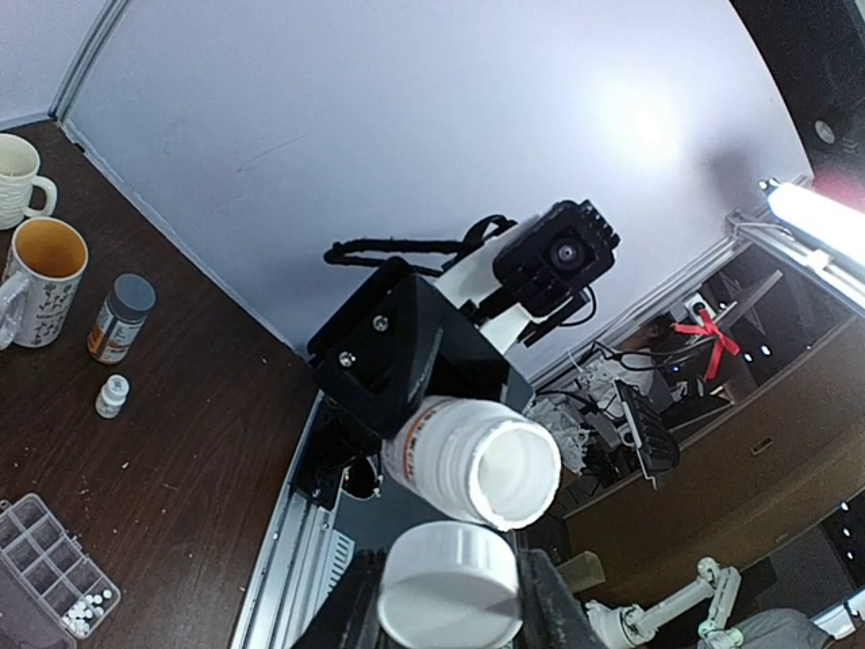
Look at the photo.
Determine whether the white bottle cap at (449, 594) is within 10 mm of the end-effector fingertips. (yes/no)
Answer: No.
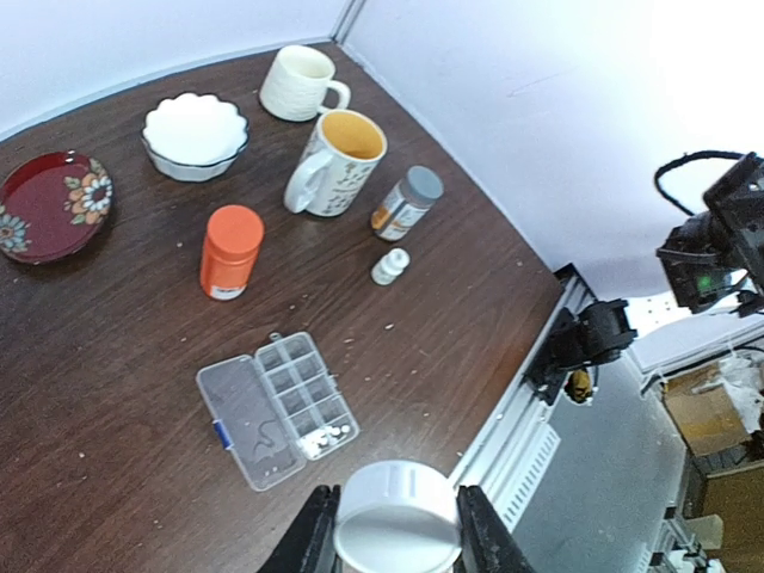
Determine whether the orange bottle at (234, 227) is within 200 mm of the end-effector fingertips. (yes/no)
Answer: No.
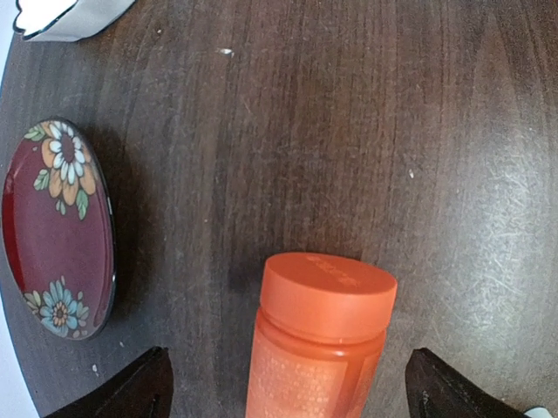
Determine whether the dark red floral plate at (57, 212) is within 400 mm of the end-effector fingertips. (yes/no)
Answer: Yes.
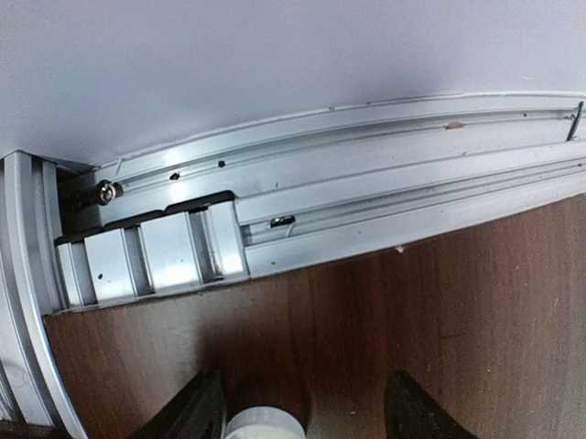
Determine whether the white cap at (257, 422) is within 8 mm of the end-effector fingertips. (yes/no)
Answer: No.
